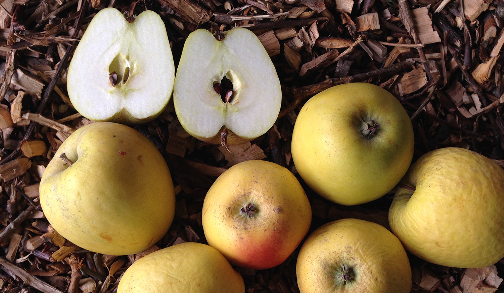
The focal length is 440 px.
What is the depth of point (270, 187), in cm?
23.8
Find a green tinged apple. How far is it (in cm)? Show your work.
Location: (353, 143)
Edges: (304, 179), (401, 105)
Span in pixels = sqrt((401 - 304)^2 + (179 - 105)^2) = 122 px
True span ≈ 6.5 cm
Distance = focal length * true span / span in pixels = 440 * 6.5 / 122 = 23.4 cm
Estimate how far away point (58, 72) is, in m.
0.28
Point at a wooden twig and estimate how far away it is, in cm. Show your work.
Location: (332, 82)
Edges: (278, 114), (412, 62)
Span in pixels = sqrt((412 - 278)^2 + (114 - 62)^2) = 144 px
True span ≈ 8.9 cm
Distance = focal length * true span / span in pixels = 440 * 8.9 / 144 = 27.2 cm
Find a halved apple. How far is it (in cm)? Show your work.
Location: (122, 69)
Edges: (102, 120), (143, 11)
Span in pixels = sqrt((143 - 102)^2 + (120 - 11)^2) = 116 px
True span ≈ 6.7 cm
Distance = focal length * true span / span in pixels = 440 * 6.7 / 116 = 25.4 cm
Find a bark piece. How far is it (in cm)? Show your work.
Location: (242, 153)
Edges: (224, 154), (264, 151)
Span in pixels = sqrt((264 - 224)^2 + (154 - 151)^2) = 40 px
True span ≈ 2.5 cm
Distance = focal length * true span / span in pixels = 440 * 2.5 / 40 = 27.5 cm
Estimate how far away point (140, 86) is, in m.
0.26
